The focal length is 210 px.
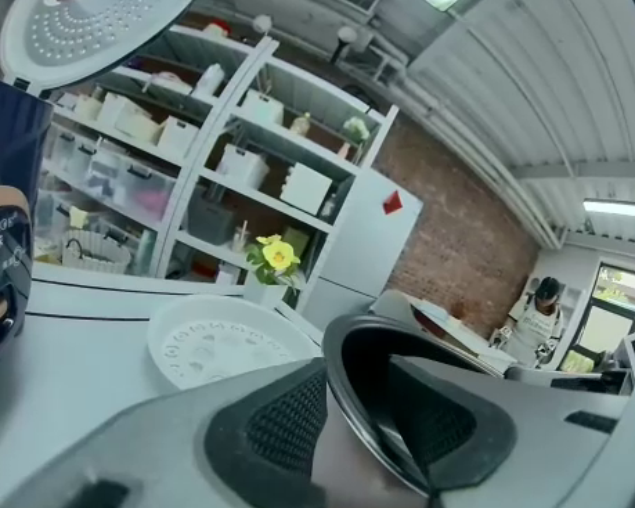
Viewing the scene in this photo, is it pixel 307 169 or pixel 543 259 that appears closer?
pixel 307 169

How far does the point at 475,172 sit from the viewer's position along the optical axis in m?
2.08

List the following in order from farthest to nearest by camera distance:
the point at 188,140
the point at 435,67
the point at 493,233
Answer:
the point at 493,233 → the point at 435,67 → the point at 188,140

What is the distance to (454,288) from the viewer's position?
7.729 feet

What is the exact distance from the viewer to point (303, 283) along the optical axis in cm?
139.1

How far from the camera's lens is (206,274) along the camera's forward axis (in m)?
1.79

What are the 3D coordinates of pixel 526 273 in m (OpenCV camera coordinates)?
(3.672, 0.356, 2.593)

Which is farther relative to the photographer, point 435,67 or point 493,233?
point 493,233

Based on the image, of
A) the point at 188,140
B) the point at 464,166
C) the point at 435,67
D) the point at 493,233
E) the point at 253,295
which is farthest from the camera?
the point at 493,233

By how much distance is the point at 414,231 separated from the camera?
6.924 feet

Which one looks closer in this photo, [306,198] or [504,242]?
[306,198]

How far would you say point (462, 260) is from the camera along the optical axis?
2292mm

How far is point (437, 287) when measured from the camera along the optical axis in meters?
2.30

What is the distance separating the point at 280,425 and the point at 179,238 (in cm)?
144.9

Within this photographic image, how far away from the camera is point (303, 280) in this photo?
1.42 m

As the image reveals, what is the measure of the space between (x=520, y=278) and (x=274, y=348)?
166.69 inches

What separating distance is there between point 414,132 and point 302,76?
4.538 feet

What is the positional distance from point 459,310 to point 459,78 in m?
2.12

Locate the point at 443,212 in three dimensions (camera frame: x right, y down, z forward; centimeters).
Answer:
(144.4, -49.2, 211.3)

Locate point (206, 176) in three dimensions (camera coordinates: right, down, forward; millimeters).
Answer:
(-680, -462, 1186)

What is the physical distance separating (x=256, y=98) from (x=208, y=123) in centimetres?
32.9

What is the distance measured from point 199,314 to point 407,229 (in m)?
1.44

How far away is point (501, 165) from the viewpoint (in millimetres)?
1644
